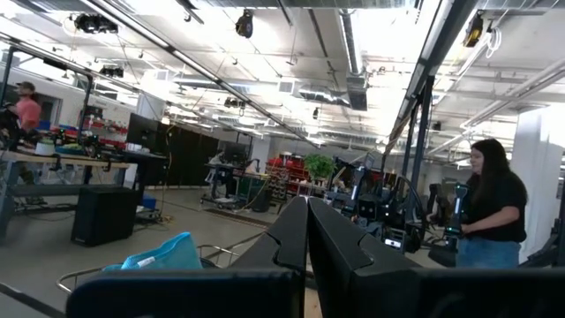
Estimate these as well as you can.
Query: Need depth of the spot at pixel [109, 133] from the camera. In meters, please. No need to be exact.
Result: about 4.21 m
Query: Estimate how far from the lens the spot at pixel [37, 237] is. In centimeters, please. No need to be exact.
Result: about 268 cm
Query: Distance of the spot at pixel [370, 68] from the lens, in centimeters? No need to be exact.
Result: about 381 cm
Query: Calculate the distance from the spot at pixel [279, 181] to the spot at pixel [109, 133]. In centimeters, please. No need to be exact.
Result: about 274 cm
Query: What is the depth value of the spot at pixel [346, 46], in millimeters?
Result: about 3099 mm
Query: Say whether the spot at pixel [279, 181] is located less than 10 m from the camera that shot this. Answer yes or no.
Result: yes
